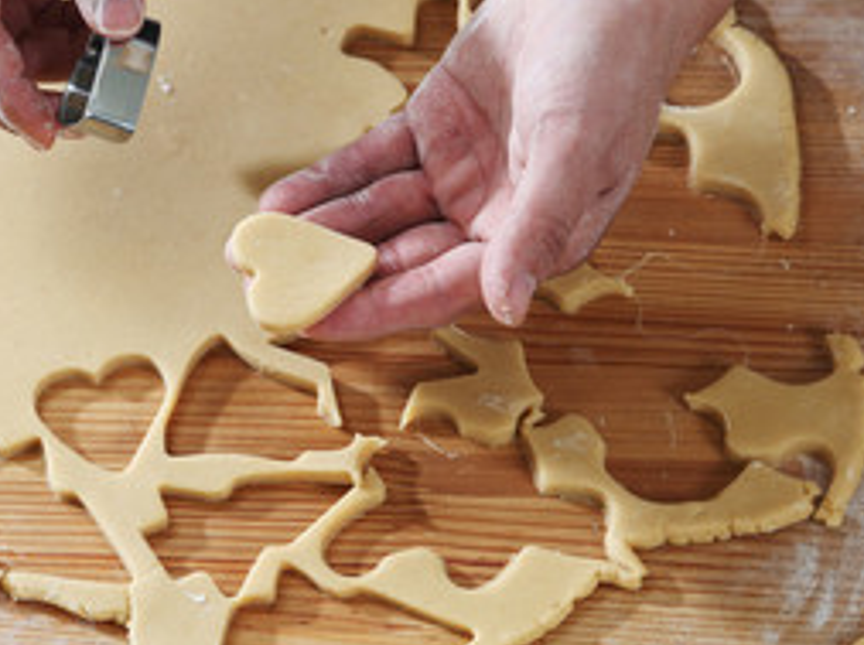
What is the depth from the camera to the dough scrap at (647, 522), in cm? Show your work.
Edges: (522, 437), (813, 512)
Physical span across the view ≈ 9.1 cm
Span in the image = sqrt((813 - 522)^2 + (512 - 437)^2) = 301 px
Focal length ≈ 2740 px
Depth = focal length * physical span / span in the image = 2740 * 9.1 / 301 = 82.8 cm
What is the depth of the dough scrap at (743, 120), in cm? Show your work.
Edges: (762, 38), (762, 232)
Physical span across the view ≈ 6.5 cm
Span in the image = 232 - 38 = 194 px
Depth = focal length * physical span / span in the image = 2740 * 6.5 / 194 = 91.8 cm
